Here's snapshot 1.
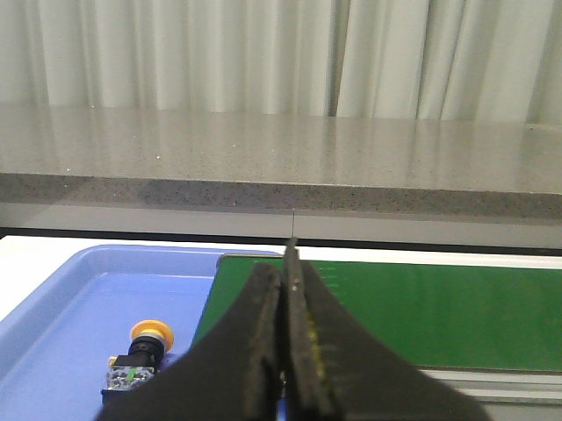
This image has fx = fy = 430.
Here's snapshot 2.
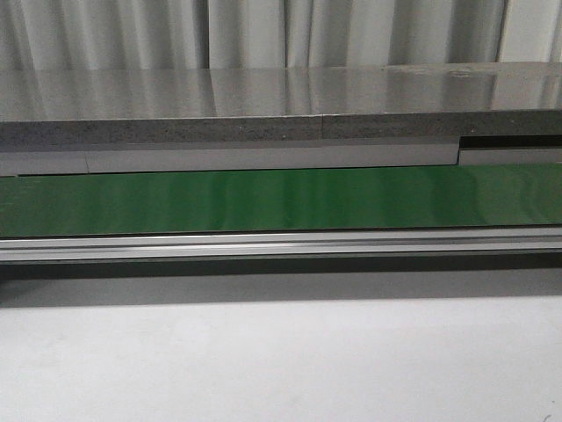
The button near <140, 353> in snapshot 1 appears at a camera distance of 0.35 m.
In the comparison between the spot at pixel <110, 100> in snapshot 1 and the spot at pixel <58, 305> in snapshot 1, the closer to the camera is the spot at pixel <58, 305> in snapshot 1.
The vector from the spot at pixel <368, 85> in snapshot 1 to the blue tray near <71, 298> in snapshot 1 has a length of 0.79 m.
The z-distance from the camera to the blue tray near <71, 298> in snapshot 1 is 0.45 m.
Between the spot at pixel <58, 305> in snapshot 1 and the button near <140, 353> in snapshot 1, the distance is 0.14 m.
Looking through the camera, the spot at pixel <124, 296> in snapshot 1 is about 0.47 m away.
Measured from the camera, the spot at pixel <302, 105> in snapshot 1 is 1.03 m away.
